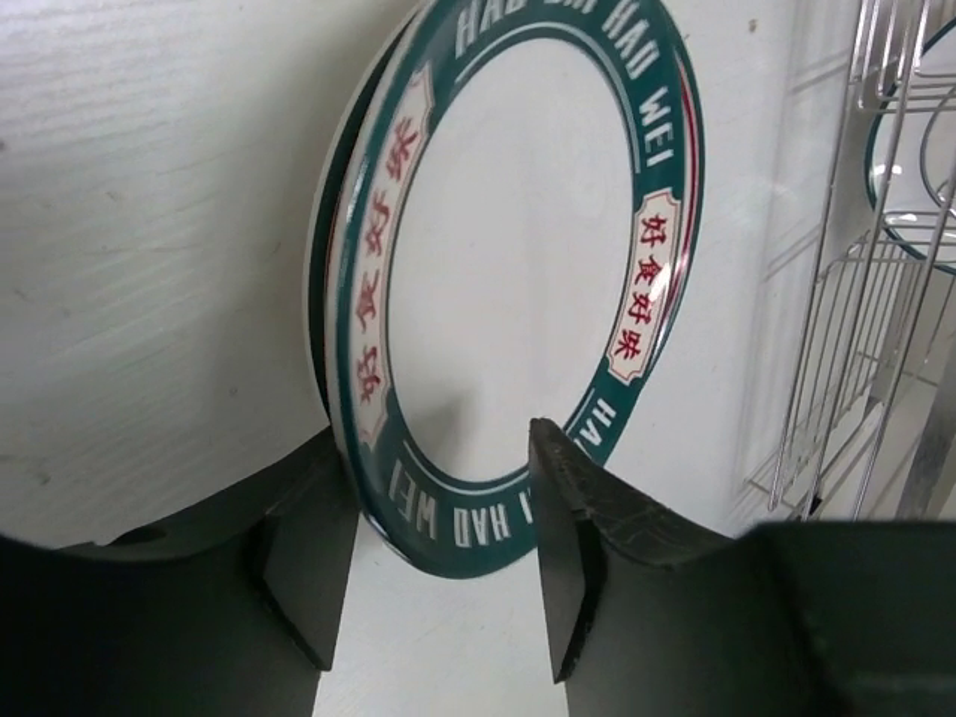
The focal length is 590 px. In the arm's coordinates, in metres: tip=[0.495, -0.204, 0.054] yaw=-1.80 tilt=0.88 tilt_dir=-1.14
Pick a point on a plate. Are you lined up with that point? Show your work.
Plate: at (516, 239)
Spot straight below the gripper: (403, 407)
Gap right in the image ≈ 0.059 m
Gap up in the image ≈ 0.036 m
Image right, in the arm's axes = (cos(yaw), sin(yaw)) = (cos(-1.80), sin(-1.80)) = (-0.227, -0.974)
Image up, in the arm's axes = (-sin(yaw), cos(yaw)) = (0.974, -0.227)
Move = gap right × image right + gap up × image up = 0.059 × (-0.227, -0.974) + 0.036 × (0.974, -0.227) = (0.022, -0.066) m
Goal = tip + move = (0.495, -0.204) + (0.022, -0.066) = (0.517, -0.270) m
Distance to move = √(0.022² + (-0.066)²) = 0.070 m
Lined up (within 0.02 m)? 0.070 ≥ 0.02, so no
